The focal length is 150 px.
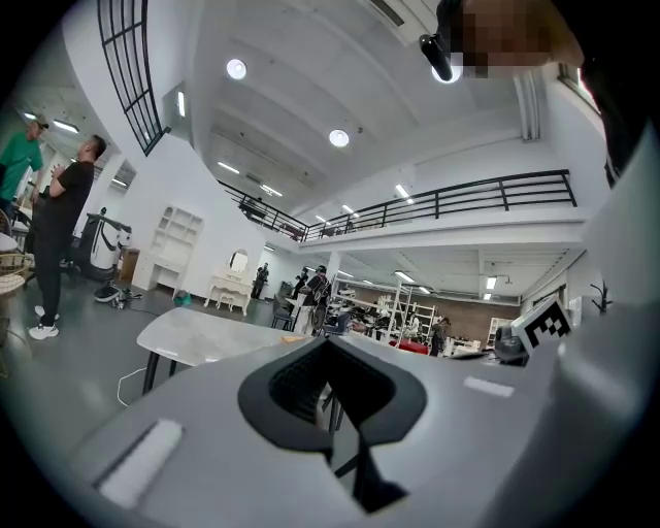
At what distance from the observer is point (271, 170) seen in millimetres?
6998

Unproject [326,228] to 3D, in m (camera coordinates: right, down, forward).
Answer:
(-0.089, -1.345, 6.230)

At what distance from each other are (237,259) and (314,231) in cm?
378.3

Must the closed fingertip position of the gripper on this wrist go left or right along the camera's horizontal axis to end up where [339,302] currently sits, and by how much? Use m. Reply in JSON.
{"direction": "right", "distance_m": 0.311}

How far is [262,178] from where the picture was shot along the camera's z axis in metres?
7.666

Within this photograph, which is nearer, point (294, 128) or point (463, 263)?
point (463, 263)

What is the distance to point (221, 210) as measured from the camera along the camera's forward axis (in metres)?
3.493

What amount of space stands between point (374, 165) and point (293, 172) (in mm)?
3963

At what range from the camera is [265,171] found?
713.5cm

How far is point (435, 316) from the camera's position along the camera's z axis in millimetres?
6397

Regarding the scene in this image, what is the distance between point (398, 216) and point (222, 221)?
15.217ft

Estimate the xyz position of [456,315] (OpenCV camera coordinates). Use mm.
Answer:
(5876, 2475, 5774)

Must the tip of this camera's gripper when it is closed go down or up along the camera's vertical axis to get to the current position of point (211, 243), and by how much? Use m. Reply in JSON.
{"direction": "up", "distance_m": 0.496}

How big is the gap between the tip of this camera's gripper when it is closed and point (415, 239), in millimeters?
3338

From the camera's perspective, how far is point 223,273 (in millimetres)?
3549

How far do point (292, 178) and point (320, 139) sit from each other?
2.808 meters

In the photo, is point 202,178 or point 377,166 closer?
point 202,178

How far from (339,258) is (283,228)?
3.239 meters

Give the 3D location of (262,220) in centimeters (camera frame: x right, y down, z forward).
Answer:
(-278.6, -174.4, 616.3)

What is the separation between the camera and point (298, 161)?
20.542ft

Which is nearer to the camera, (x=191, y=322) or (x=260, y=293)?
(x=191, y=322)

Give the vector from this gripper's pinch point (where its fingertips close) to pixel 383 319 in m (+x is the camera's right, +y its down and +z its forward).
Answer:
(1.127, 1.152, 2.921)

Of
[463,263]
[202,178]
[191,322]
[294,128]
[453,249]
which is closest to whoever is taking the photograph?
[191,322]

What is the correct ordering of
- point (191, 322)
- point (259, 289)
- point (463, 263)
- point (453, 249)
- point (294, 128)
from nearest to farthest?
point (191, 322), point (453, 249), point (463, 263), point (294, 128), point (259, 289)

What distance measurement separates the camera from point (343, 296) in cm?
401.2

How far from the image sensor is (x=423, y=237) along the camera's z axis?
2.783 metres

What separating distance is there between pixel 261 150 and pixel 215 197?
425.0 cm
